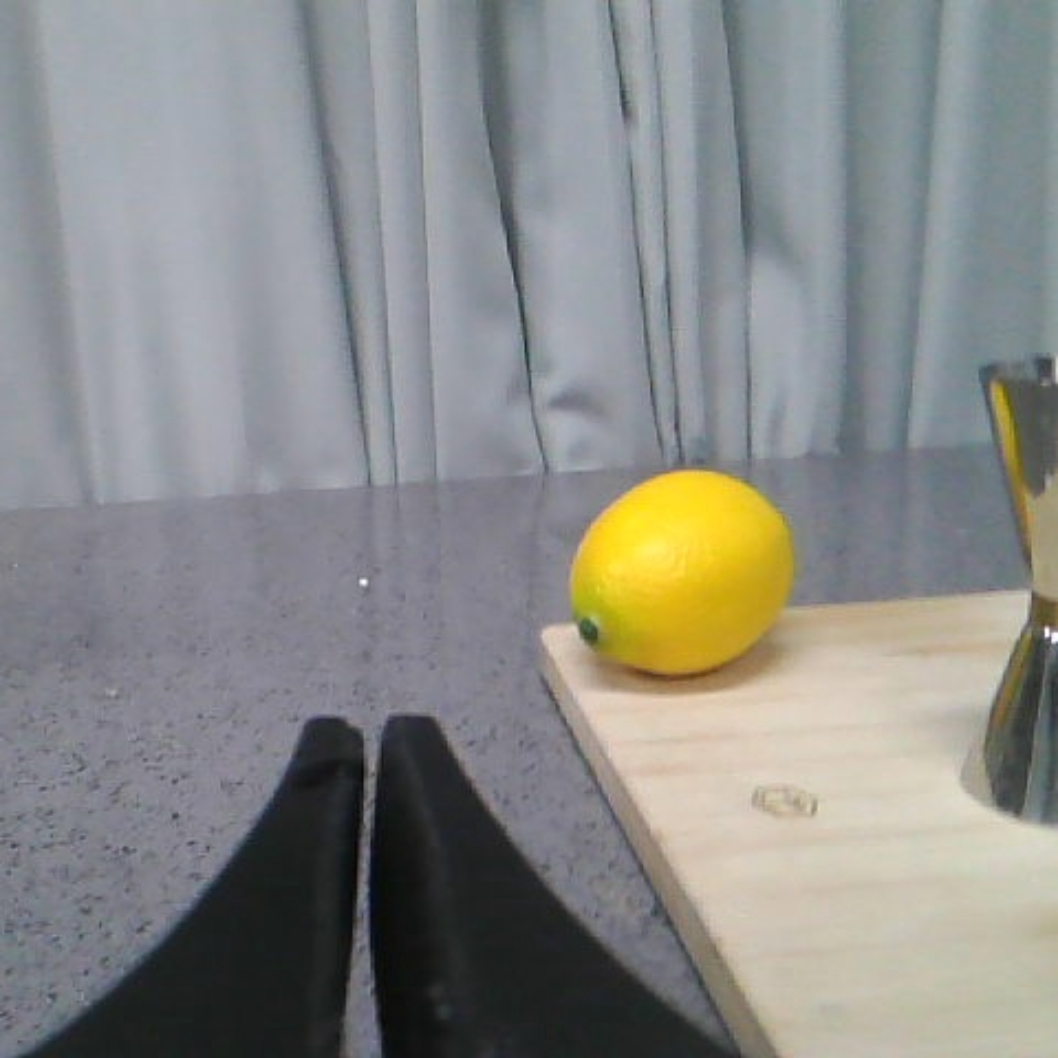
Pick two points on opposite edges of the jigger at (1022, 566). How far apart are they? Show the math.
Physical span ≈ 12.1 cm
Edges: (1022, 362), (1022, 818)
Span in the image = 818 - 362 = 456 px
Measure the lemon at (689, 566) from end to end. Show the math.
Physical span ≈ 8.1 cm
Edges: (603, 653), (762, 494)
Span in the image = √((762 - 603)² + (653 - 494)²) = 225 px
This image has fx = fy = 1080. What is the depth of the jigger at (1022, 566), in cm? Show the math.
Distance from the camera = focal length · physical span / span in the image = 1080 · 12.1 / 456 = 28.7 cm
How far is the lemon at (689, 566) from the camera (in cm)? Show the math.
Distance from the camera = focal length · physical span / span in the image = 1080 · 8.1 / 225 = 38.9 cm
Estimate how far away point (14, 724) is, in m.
0.421
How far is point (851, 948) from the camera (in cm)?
24.5
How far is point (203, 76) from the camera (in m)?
0.678
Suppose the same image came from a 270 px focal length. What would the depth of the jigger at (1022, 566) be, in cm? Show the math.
Distance from the camera = focal length · physical span / span in the image = 270 · 12.1 / 456 = 7.2 cm
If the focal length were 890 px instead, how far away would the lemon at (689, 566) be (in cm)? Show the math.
Distance from the camera = focal length · physical span / span in the image = 890 · 8.1 / 225 = 32.0 cm
